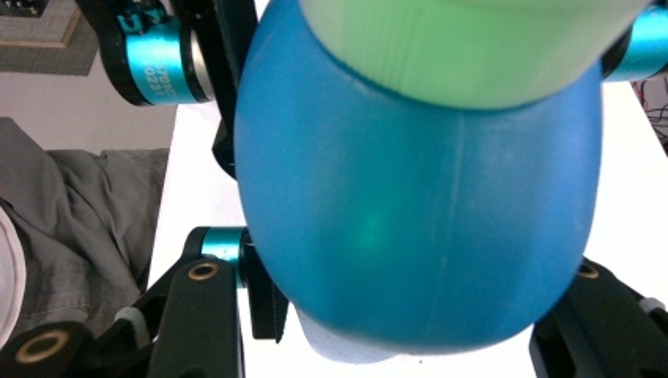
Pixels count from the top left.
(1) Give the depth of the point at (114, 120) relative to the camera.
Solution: 49.1 inches
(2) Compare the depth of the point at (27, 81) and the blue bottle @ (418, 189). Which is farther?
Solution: the point at (27, 81)
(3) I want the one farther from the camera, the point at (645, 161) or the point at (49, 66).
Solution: the point at (49, 66)
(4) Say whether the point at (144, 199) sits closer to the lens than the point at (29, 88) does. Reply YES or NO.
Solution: YES
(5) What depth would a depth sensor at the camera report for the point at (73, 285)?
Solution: 12.9 inches
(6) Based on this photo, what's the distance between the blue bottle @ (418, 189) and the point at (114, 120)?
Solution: 58.1 inches
